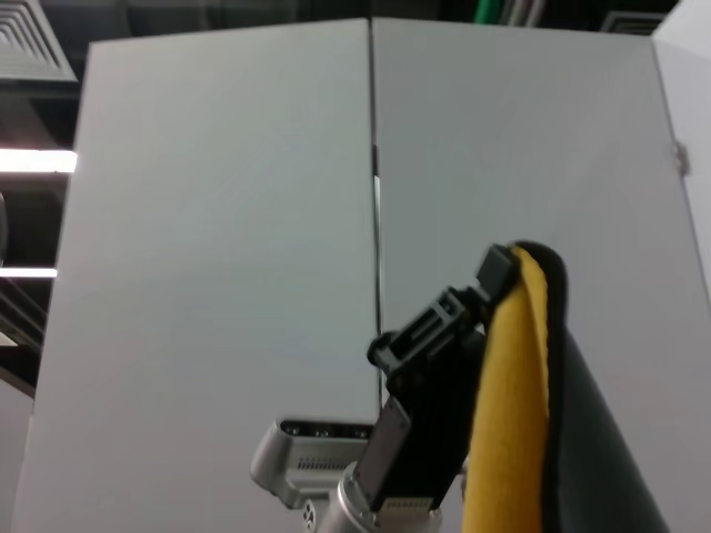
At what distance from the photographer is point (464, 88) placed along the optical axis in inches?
34.99

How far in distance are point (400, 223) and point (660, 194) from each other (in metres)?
0.320

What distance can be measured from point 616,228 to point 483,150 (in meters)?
0.186

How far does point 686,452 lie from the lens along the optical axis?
70.9cm

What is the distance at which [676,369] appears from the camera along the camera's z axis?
0.746m

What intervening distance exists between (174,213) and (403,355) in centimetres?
66.5

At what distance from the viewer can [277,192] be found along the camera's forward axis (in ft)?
2.752

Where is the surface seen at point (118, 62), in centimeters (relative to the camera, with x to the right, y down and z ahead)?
(-33.2, -28.0, 92.2)

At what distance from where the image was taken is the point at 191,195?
839 millimetres

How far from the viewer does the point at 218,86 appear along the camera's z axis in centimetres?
90.0

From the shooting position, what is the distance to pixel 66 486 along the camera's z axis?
71.8 cm

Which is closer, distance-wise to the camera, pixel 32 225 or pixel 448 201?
pixel 448 201

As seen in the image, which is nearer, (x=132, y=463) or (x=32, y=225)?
(x=132, y=463)

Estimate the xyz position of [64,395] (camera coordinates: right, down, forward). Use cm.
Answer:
(-32.9, 14.1, 75.0)

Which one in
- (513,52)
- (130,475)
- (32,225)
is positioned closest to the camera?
(130,475)

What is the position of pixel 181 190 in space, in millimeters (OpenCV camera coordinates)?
(-226, -97, 841)

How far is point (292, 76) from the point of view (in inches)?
35.54

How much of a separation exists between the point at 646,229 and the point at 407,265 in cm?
29.0

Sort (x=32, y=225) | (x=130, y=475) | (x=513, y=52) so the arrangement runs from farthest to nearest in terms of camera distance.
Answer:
(x=32, y=225) → (x=513, y=52) → (x=130, y=475)

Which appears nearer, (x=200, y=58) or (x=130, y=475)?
(x=130, y=475)

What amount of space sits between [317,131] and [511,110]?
0.253 meters

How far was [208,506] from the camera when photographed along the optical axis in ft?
2.331

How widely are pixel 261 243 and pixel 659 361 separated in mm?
473
